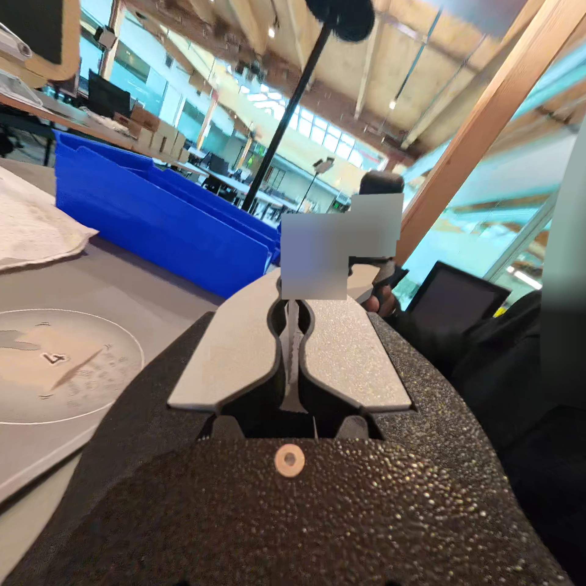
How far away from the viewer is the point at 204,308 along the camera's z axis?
0.318 meters

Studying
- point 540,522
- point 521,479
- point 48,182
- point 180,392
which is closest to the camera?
point 180,392

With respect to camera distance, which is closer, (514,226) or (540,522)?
(540,522)

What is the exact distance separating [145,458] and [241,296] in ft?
0.200

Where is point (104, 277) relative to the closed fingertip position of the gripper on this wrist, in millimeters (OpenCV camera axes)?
(-205, -5, 126)

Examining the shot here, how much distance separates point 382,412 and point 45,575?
2.60 inches

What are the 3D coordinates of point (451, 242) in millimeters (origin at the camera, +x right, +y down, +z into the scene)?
(2483, -788, 3858)

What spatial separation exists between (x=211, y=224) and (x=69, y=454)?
0.839 feet

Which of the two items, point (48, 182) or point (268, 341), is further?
point (48, 182)

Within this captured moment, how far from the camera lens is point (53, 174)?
0.438 m

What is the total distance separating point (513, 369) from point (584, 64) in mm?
2686

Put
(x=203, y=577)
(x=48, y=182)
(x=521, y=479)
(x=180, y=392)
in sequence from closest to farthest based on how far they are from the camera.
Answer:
(x=203, y=577)
(x=180, y=392)
(x=521, y=479)
(x=48, y=182)

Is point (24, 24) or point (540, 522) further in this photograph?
point (24, 24)

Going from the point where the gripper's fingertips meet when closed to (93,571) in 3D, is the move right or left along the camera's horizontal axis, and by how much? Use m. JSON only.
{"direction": "left", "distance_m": 0.029}

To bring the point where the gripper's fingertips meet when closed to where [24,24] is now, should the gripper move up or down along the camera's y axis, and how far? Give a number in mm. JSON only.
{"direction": "up", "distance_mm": 315}

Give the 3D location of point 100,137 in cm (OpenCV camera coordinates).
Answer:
(-124.2, -100.2, 158.7)

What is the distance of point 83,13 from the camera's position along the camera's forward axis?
4752 millimetres

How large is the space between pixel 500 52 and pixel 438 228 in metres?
2.265

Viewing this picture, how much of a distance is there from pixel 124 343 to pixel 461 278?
0.965m

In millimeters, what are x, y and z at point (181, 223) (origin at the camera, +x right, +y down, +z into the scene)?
(-145, -90, 319)

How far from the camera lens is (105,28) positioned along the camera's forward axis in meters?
3.923

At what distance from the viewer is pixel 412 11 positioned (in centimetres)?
285.5

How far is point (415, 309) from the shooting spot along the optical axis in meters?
0.948

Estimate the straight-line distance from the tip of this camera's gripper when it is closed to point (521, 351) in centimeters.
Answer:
32.4

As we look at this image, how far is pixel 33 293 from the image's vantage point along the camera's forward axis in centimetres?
20.5

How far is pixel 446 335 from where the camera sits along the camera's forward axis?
1.329 feet

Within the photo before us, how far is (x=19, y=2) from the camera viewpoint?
289mm
